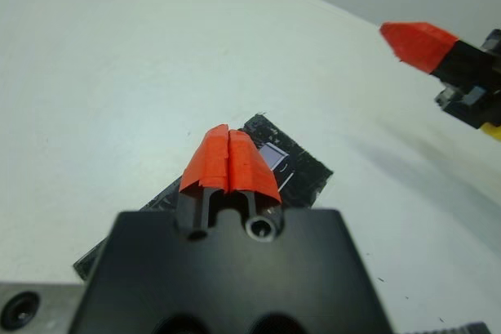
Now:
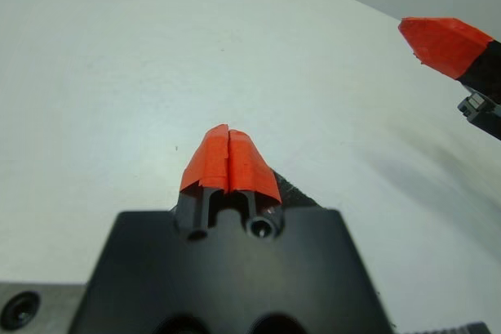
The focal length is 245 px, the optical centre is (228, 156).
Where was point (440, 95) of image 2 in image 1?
[427, 95]
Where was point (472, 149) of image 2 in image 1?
[456, 142]
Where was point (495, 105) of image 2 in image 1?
[463, 95]
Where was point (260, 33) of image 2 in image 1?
[258, 41]
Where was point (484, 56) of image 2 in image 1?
[452, 53]
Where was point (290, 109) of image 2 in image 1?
[287, 107]
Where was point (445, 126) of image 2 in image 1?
[430, 122]
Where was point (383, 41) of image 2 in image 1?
[374, 47]
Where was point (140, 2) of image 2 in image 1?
[149, 14]
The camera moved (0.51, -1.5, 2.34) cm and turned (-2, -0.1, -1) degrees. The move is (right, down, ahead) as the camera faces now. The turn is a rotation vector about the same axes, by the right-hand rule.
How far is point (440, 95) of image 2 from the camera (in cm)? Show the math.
Same point in image 1: (427, 95)
Lens distortion: small
Corrected for the turn = (427, 95) rotated by (2, 0.1, 1) degrees = (431, 89)
Shift in x = 431 − 440 = -9 px, too small to triangulate
Depth ≈ 34.7 cm
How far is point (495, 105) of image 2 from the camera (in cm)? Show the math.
Same point in image 1: (463, 95)
Lens distortion: too large to triangulate
Depth ≈ 14.3 cm
